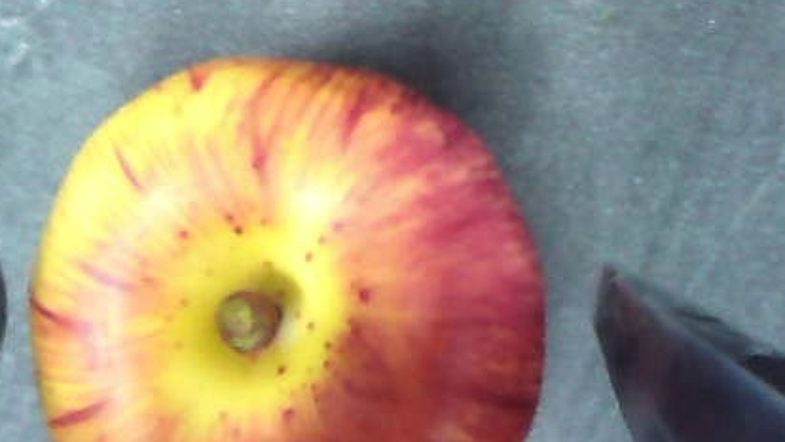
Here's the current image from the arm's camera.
Euclidean distance, fingertips → the apple in centimetres? Number only. 3.1
